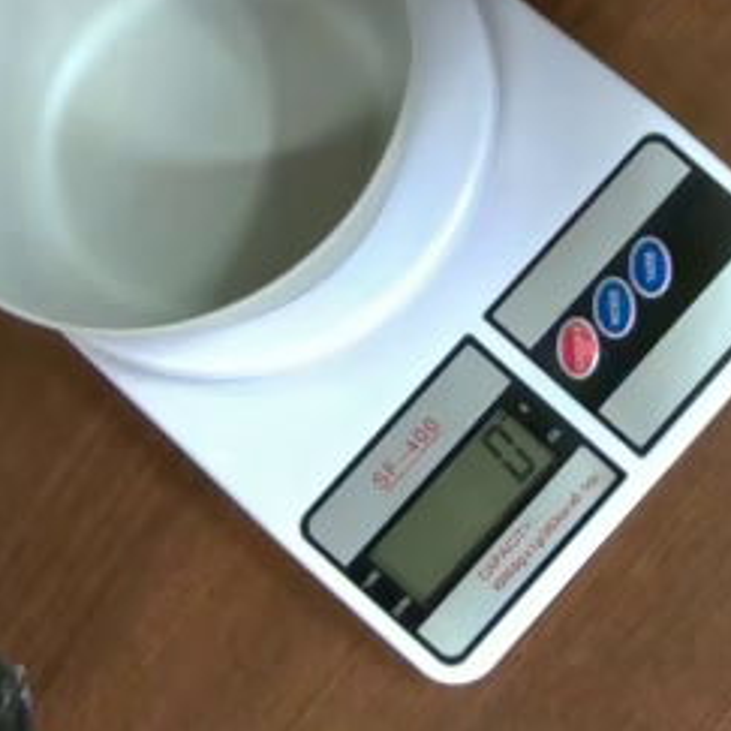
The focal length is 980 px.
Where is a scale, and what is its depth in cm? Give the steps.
Position in the image: (446, 416)
Edge pixels: (235, 500), (606, 69)
Size in the image = sqrt((606 - 235)^2 + (500 - 69)^2) = 569 px
True size: about 15.1 cm
Depth = focal length * true size / size in the image = 980 * 15.1 / 569 = 26.0 cm
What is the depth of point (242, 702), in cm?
27.1
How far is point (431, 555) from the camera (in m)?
0.253
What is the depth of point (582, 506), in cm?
25.4
